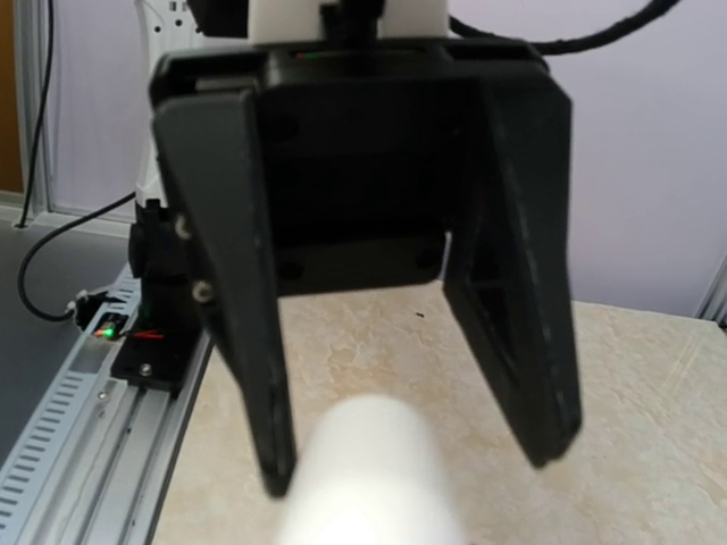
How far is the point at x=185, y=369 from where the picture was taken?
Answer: 52.9 cm.
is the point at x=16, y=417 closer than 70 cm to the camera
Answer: Yes.
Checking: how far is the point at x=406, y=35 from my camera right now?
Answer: 15.0 cm.
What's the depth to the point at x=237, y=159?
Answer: 10.9 cm.
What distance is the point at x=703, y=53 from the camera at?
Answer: 65.7 cm.
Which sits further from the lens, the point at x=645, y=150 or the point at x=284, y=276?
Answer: The point at x=645, y=150.
